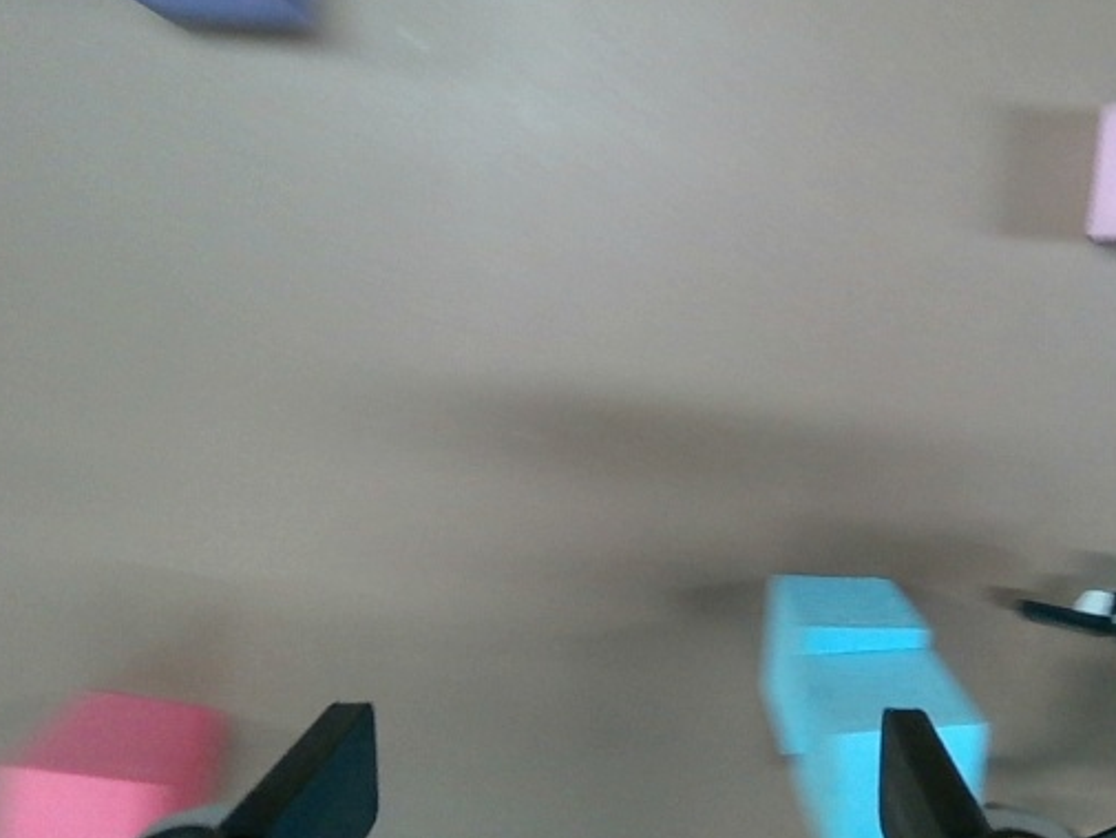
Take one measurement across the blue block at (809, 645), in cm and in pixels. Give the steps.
Actual size ~ 8.2 cm
Opposite edges: (763, 685), (887, 581)
Apparent size = sqrt((887 - 763)**2 + (685 - 581)**2) = 162 px
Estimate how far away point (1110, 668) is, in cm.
46.5
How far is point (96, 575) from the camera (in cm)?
39.7
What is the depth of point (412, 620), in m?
0.417
